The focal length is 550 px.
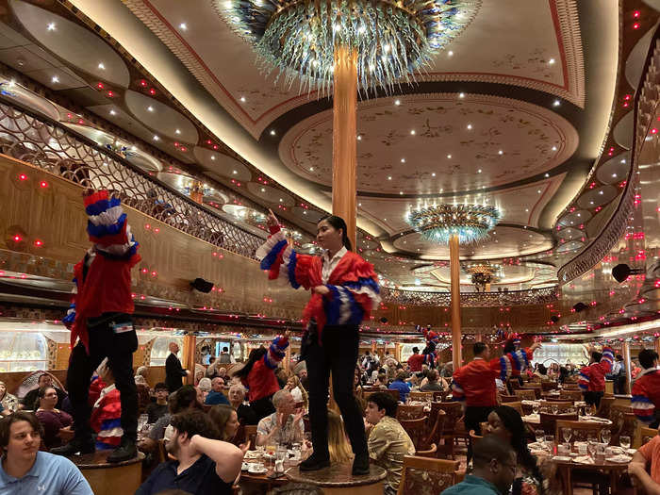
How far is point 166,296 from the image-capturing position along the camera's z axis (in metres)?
10.5

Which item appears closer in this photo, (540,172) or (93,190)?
(93,190)

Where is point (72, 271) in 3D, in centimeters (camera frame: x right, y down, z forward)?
(-365, 33, 773)

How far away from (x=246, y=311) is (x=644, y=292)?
9035 millimetres

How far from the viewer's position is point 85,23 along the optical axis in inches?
289

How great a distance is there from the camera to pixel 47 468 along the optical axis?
2.71 metres

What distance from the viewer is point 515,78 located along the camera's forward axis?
897 centimetres

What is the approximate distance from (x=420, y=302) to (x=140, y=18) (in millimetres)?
23381

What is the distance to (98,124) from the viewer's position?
11.1m

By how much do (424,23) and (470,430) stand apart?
191 inches

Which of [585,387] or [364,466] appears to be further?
[585,387]

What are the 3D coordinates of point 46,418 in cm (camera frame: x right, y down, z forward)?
(-288, 173, 554)

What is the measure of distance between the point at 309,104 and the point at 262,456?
21.8 feet

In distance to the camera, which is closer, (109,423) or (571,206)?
(109,423)

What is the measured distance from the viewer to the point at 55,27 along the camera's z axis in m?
7.68

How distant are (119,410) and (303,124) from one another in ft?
23.5

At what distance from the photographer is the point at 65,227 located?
7.80 meters

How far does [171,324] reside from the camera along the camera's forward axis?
14.3 m

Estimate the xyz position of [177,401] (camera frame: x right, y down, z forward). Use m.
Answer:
(-1.32, 1.33, 4.73)

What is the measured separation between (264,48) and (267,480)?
5.17 meters

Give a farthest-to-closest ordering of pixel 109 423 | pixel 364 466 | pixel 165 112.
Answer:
pixel 165 112
pixel 109 423
pixel 364 466

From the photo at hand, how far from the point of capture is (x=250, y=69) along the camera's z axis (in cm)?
869

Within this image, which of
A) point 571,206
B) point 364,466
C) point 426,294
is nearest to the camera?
point 364,466
